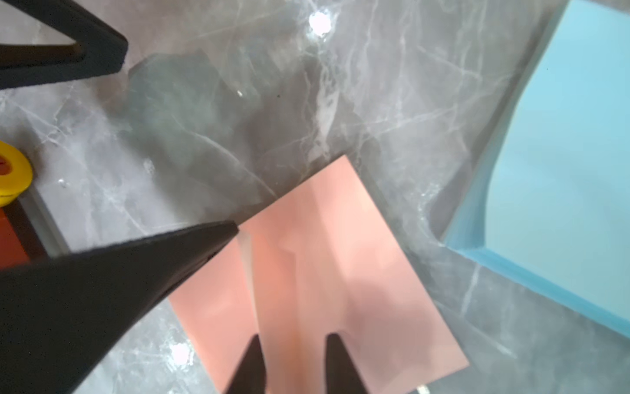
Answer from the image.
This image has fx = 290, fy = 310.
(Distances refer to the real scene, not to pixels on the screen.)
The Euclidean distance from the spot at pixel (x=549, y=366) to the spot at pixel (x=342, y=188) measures 0.09 metres.
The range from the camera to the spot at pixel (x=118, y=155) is 0.12 metres.
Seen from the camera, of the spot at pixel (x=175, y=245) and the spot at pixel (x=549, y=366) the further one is the spot at pixel (x=549, y=366).
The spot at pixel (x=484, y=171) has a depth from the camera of 0.10 metres.
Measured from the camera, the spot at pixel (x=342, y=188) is 0.11 metres away.
